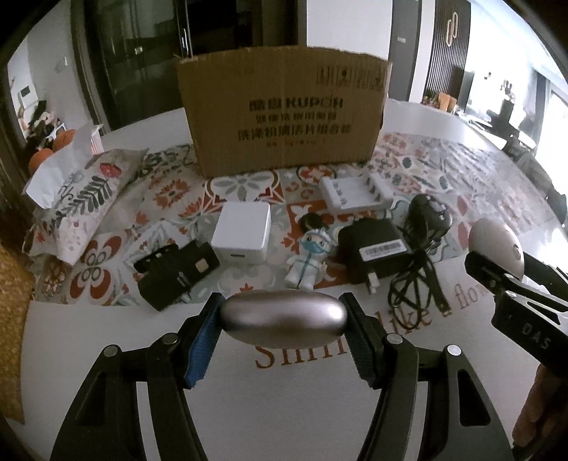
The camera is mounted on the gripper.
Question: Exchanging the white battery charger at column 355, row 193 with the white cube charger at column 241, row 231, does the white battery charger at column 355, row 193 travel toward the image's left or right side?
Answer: Left.

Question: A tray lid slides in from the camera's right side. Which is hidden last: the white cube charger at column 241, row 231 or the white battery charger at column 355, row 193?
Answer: The white cube charger.

